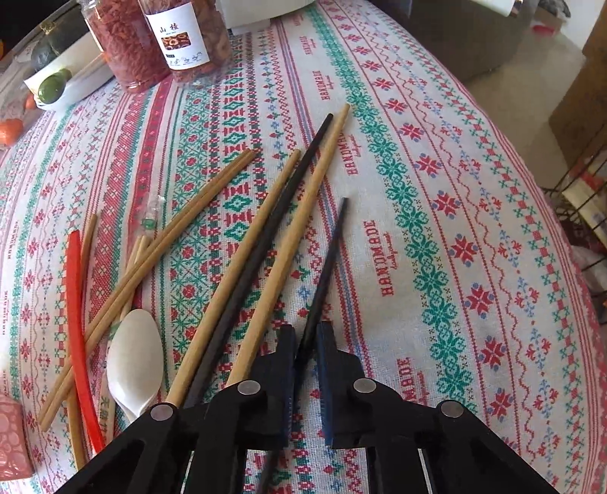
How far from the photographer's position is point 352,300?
0.427ft

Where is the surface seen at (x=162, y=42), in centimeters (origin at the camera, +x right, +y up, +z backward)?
(-11.0, 16.5, -14.7)

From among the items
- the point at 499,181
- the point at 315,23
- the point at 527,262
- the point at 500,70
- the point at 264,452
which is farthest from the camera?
the point at 500,70

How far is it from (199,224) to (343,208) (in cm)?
8.1

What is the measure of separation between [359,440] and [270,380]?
1.30 inches

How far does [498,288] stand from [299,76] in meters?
0.209

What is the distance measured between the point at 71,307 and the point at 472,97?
340 mm

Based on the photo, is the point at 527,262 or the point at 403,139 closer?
the point at 527,262

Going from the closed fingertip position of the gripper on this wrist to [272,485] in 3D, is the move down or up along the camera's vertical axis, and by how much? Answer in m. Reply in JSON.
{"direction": "down", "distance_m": 0.072}

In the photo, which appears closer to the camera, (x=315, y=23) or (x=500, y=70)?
(x=315, y=23)

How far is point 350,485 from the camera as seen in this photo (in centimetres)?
9.6

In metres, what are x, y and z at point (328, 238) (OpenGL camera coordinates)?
(0.012, 0.009, -0.142)

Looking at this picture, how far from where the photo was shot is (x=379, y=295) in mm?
130

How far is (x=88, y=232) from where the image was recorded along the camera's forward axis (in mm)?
153

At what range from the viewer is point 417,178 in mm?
153

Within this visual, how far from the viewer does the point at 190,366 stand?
11.6 cm

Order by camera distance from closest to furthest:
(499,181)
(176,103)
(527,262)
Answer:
(527,262) < (499,181) < (176,103)

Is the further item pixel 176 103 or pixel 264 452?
pixel 176 103

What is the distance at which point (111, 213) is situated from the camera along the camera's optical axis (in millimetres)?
158

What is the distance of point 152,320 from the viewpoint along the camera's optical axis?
12.9cm

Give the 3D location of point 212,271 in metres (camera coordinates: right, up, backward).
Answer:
(-0.048, -0.008, -0.140)

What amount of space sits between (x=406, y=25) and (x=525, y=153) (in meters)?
0.561

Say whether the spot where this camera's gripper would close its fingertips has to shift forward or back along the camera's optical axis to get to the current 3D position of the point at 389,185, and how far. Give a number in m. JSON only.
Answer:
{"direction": "forward", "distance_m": 0.023}

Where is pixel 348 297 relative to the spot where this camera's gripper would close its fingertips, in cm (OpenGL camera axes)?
(2.0, 1.7, -0.2)

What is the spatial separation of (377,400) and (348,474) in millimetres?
69

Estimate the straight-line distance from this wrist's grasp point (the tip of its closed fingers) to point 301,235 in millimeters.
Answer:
49

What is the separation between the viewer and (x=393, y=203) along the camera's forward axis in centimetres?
14.7
